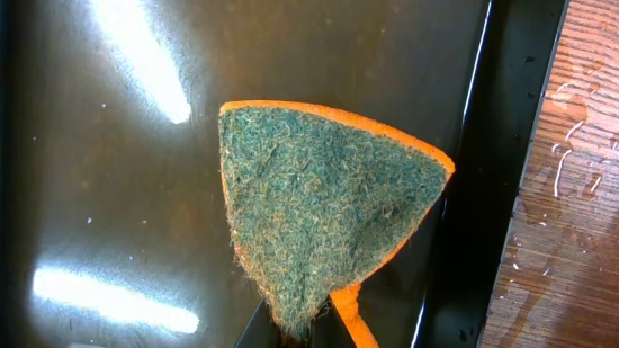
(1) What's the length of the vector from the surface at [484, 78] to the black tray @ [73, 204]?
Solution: 16.2 cm
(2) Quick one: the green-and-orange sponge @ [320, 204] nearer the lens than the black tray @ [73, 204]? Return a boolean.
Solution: true
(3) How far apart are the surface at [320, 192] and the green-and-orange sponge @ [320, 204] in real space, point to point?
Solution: 0.3 cm
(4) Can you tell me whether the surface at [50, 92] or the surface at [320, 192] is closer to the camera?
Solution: the surface at [320, 192]
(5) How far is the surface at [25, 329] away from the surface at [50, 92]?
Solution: 9.9 cm
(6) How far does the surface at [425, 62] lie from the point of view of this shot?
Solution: 13.5 cm
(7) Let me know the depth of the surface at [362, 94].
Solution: 13.7 cm
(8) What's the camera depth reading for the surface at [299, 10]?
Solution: 13.2 cm
